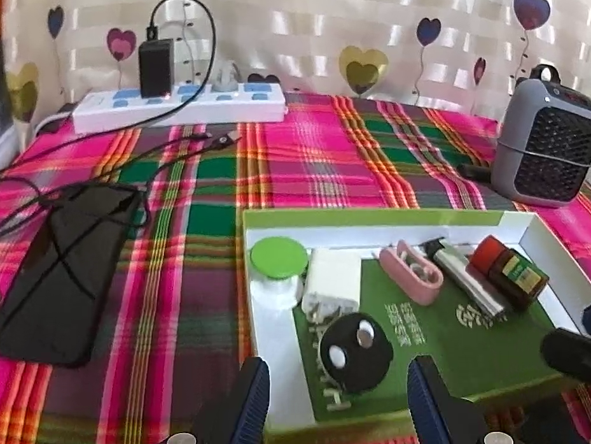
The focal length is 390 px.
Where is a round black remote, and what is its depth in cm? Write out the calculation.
Location: (357, 352)
Edge pixels: (335, 318), (375, 388)
Apparent span = √((375 - 335)² + (388 - 318)²) = 81 px
Actual span ≈ 4.2 cm
Depth = focal length × actual span / apparent span = 390 × 4.2 / 81 = 20.2 cm
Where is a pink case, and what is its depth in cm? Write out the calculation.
Location: (411, 272)
Edge pixels: (386, 246), (437, 297)
Apparent span = √((437 - 386)² + (297 - 246)²) = 72 px
Actual span ≈ 4.7 cm
Depth = focal length × actual span / apparent span = 390 × 4.7 / 72 = 25.5 cm
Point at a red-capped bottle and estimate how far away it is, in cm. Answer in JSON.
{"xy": [511, 269], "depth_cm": 25.1}
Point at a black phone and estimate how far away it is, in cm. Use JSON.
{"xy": [66, 272], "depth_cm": 21.1}
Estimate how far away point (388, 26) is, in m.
0.461
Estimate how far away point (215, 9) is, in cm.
39.9
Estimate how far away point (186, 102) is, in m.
0.382
